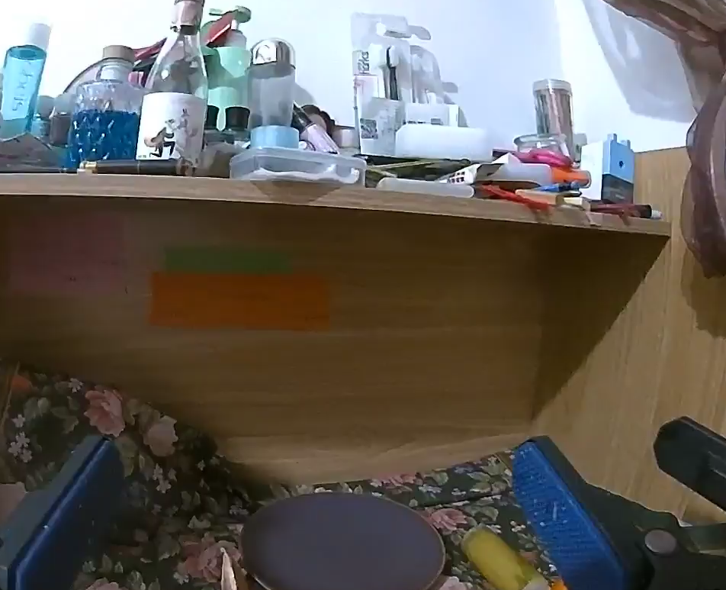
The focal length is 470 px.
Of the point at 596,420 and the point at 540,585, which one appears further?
the point at 596,420

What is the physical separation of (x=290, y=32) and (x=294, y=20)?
1.8 centimetres

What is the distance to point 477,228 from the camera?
593 mm

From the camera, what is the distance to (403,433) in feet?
1.959

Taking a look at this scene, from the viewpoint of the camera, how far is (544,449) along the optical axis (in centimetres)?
9.7

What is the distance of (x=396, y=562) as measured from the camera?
1.278 feet

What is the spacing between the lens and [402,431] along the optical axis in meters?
0.596

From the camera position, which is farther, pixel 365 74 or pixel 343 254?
pixel 343 254

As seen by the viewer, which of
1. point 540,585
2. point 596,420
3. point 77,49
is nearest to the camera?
point 540,585

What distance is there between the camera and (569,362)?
584 millimetres

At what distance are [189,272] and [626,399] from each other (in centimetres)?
52.5

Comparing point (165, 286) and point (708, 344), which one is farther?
point (165, 286)

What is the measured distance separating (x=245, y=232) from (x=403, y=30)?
0.299 m

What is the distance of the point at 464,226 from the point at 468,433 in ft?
0.931

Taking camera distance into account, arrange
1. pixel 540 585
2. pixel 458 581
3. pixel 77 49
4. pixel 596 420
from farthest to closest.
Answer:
1. pixel 596 420
2. pixel 77 49
3. pixel 458 581
4. pixel 540 585

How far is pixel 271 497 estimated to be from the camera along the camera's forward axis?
503 millimetres

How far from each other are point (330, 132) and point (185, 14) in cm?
19.9

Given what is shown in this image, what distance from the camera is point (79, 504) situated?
0.071 m

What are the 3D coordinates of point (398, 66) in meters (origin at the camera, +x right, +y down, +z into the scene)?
(0.045, -0.259, 0.486)

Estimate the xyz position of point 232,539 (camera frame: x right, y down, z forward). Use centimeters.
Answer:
(-12.4, 24.0, 40.3)

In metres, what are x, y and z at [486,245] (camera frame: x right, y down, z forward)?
(0.162, -0.065, 0.600)

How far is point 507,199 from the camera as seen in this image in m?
0.367

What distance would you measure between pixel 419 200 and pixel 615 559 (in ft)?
0.966
